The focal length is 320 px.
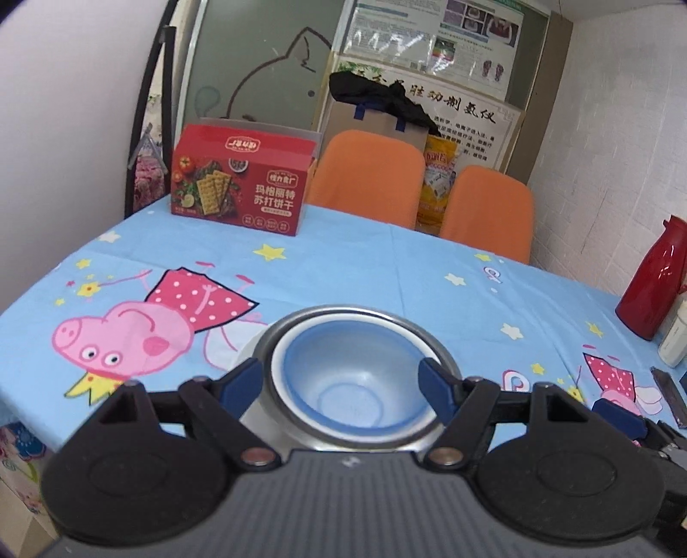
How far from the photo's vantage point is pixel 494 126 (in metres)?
1.317

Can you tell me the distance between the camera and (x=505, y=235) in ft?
3.569

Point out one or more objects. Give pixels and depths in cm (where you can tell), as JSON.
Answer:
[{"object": "red cracker box", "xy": [241, 184], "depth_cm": 46.2}, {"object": "white bottle", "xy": [676, 338]}, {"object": "red flask", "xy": [656, 283]}, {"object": "steel bowl", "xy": [351, 315], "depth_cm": 25.5}, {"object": "blue bowl", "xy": [349, 386], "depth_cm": 24.5}]

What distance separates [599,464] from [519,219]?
1.214 m

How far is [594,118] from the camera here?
877 millimetres

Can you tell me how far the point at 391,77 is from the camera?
1.257 metres

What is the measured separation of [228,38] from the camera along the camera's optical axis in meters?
1.194

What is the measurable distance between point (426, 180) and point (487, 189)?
359 millimetres

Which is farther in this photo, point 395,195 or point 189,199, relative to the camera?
point 395,195

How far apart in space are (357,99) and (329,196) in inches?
19.23

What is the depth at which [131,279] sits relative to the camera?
0.317m

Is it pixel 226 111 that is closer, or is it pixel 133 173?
pixel 133 173

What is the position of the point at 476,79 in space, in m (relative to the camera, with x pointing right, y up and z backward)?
(0.575, 0.973, -1.206)

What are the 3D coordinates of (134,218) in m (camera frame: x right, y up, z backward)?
(-0.373, 0.113, -0.438)

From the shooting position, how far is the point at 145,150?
1.589 m

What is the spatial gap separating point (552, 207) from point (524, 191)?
0.235 meters

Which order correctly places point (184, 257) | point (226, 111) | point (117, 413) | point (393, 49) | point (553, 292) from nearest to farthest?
point (117, 413) → point (184, 257) → point (553, 292) → point (393, 49) → point (226, 111)

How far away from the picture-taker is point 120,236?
1.254 ft
